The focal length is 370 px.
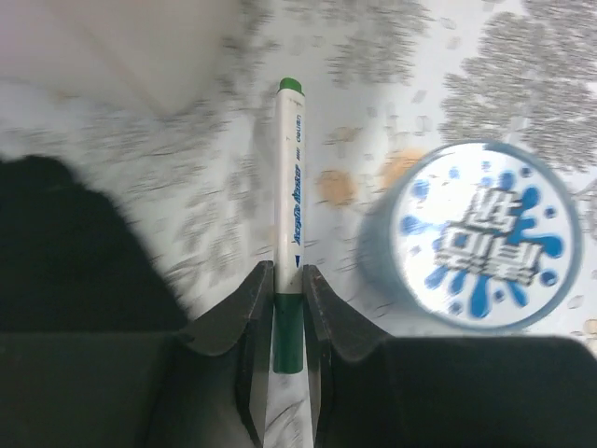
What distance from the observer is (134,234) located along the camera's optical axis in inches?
7.14

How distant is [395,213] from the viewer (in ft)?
0.393

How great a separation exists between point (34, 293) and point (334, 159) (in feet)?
0.511

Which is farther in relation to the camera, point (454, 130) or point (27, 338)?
point (454, 130)

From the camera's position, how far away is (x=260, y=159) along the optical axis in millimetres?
195

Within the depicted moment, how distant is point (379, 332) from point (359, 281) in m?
0.107

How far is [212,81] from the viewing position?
201 millimetres

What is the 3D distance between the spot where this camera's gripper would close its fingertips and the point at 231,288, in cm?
5.0

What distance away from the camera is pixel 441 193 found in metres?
0.120

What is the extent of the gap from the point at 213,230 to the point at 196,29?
0.311 feet

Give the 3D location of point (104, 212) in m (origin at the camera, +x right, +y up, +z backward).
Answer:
(-0.090, 0.007, -0.176)

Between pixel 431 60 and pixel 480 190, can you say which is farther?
pixel 431 60

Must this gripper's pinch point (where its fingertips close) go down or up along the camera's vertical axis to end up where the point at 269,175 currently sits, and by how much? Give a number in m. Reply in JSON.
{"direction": "up", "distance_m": 0.046}

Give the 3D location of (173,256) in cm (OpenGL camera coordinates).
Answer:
(-6.1, -1.5, -19.1)

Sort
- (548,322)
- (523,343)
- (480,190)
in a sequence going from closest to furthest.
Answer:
(523,343)
(480,190)
(548,322)

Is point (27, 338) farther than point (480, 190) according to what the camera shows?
No

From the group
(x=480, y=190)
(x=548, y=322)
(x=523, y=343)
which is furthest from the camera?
(x=548, y=322)

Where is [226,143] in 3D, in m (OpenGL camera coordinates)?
(-0.035, 0.045, -0.197)

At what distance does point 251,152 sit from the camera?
0.642 ft

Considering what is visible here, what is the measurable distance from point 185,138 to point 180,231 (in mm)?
51

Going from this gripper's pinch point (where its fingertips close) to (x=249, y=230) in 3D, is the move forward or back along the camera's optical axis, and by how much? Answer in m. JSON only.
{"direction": "forward", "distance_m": 0.042}

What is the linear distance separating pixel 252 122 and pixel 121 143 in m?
0.073

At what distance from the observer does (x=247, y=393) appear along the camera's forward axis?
0.202 feet

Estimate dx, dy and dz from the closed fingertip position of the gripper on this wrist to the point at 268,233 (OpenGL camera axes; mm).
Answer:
(-11, 15, -41)

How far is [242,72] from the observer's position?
0.660 feet

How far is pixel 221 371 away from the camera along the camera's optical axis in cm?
4.5

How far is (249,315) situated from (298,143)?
0.089 meters
